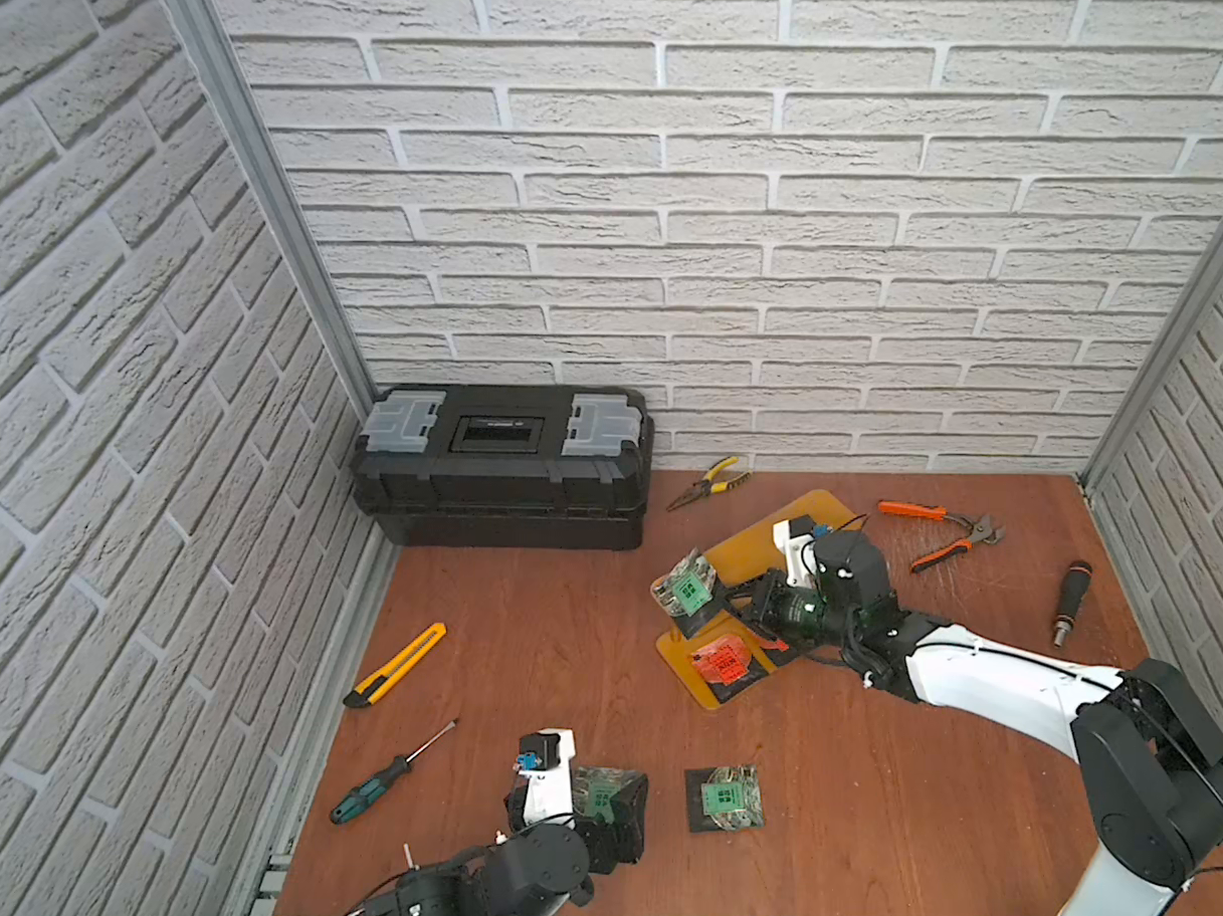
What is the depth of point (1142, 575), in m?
1.15
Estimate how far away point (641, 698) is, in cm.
97.4
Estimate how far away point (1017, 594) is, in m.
1.09
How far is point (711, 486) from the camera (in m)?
1.20
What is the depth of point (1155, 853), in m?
0.48
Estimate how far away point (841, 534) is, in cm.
73.6
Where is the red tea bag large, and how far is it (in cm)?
(725, 663), 98.8 cm
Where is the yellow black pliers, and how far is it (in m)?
(704, 486), 1.203 m
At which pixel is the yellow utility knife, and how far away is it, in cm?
(368, 691), 95.7 cm
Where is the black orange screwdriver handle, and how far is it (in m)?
(1077, 576), 1.080 m
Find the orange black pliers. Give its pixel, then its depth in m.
(984, 529), 1.145 m
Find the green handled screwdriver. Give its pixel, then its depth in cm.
(362, 794), 86.2 cm
